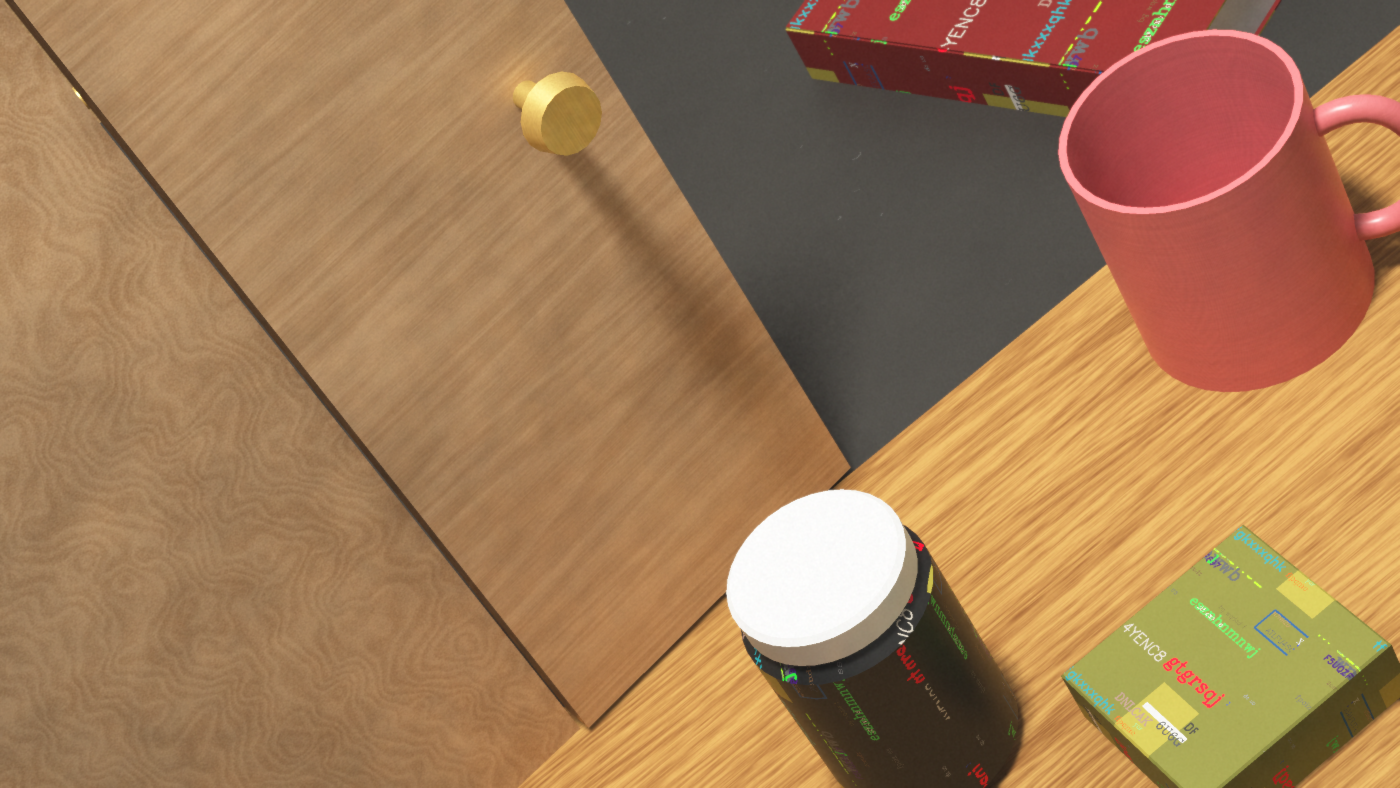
Find the distance between the spot at (1284,511) and the camera. Report lengths in centimetres.

102.6

How far is the jar located at (870,647) to the spot at (1284,511), in centimetres?

18.0

Where along the depth axis is the jar located at (870,647), counting from the camera, in centimetres?

94.0

What's the extra depth of the spot at (707,225) beyond the spot at (1076,182), in centimetres?

23.1

I want to know how far the spot at (1299,200) is from the camera. Report lengths in centimetres.

101.7

Please tell me the depth of the spot at (1239,39) as seen from the camera. Report lengths in centimetres.

104.6

